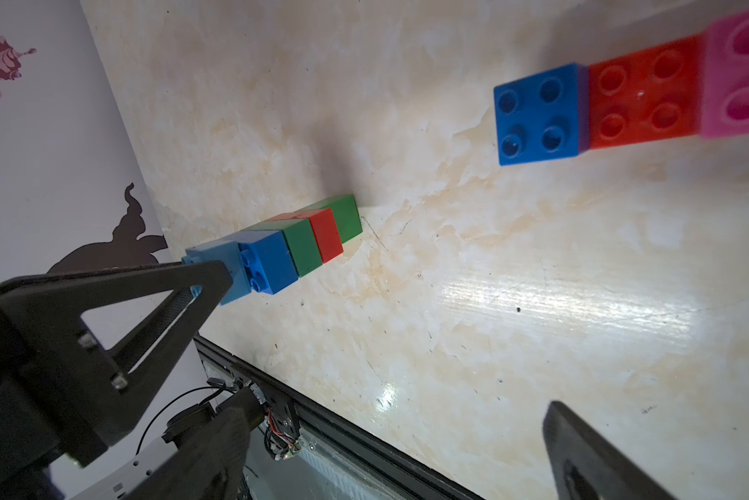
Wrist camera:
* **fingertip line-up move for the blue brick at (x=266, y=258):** 78 millimeters to the left, then 2 millimeters up
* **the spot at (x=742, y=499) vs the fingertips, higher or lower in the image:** lower
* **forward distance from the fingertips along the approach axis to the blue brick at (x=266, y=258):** 99 millimeters
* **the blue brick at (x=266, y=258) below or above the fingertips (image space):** above
